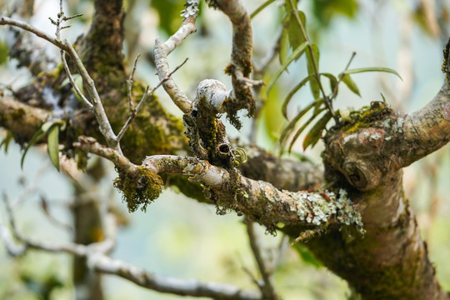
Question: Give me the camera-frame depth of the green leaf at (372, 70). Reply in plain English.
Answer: The distance from the camera to the green leaf at (372, 70) is 26.6 inches.

